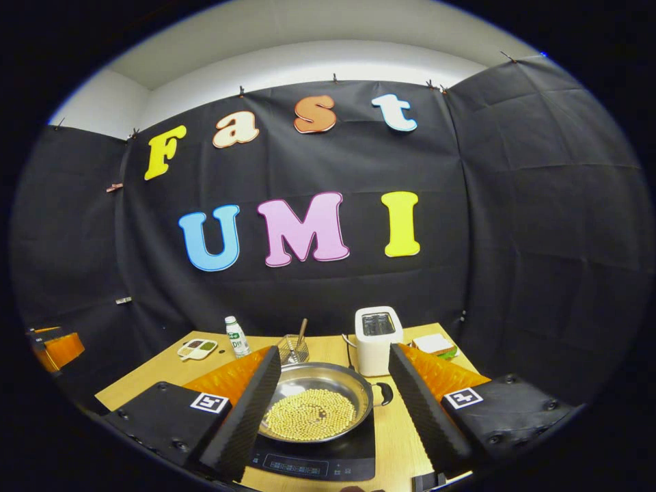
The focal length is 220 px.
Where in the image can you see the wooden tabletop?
(395, 431)

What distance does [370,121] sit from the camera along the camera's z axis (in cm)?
93.6

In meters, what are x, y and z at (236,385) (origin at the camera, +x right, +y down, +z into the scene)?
(-0.047, 0.078, 0.082)

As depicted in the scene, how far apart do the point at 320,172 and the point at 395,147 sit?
0.40 metres

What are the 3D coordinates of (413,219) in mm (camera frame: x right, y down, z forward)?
(394, -140, 960)

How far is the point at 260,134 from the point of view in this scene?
927mm

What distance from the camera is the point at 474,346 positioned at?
86.2cm

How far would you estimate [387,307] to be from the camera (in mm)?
704

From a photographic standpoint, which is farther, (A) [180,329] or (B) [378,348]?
(A) [180,329]

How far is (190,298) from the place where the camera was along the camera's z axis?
0.93m

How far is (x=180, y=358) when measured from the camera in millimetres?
667

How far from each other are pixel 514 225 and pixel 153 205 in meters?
1.72

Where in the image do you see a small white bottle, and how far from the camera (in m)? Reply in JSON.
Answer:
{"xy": [234, 337], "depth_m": 0.652}

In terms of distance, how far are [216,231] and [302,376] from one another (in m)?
0.81

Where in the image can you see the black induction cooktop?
[331, 461]

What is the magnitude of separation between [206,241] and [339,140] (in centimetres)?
83.9

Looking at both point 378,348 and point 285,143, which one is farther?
point 285,143

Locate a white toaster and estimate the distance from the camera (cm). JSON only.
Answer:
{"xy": [376, 339], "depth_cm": 50.8}

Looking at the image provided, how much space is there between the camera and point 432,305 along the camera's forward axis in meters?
0.98

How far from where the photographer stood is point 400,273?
3.190 ft

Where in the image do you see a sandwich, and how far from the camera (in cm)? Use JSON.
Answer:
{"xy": [434, 345], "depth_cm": 55.5}

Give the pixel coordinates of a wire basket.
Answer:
[294, 350]

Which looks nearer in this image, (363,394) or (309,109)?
(363,394)
